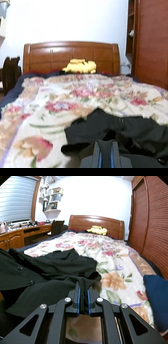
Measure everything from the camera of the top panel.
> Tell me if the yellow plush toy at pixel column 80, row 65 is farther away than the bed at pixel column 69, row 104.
Yes.
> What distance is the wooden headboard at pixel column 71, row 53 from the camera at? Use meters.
Roughly 1.99 m.
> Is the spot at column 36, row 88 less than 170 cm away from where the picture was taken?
Yes.
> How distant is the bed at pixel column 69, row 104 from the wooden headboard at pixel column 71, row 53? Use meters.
roughly 1.26 m
